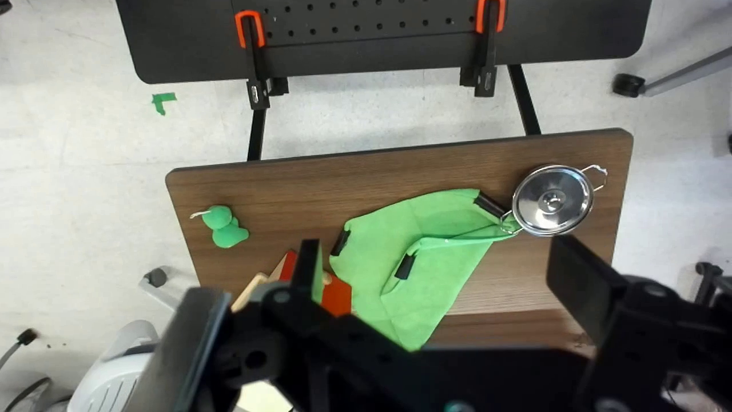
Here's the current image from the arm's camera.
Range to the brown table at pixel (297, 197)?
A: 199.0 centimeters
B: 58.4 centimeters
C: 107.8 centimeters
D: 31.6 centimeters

B

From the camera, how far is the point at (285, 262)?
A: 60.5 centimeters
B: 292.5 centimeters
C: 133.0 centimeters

A

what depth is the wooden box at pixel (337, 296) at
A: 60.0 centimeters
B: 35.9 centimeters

A

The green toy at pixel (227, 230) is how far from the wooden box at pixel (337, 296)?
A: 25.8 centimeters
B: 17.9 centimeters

B

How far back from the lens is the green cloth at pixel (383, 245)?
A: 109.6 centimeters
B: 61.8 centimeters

B

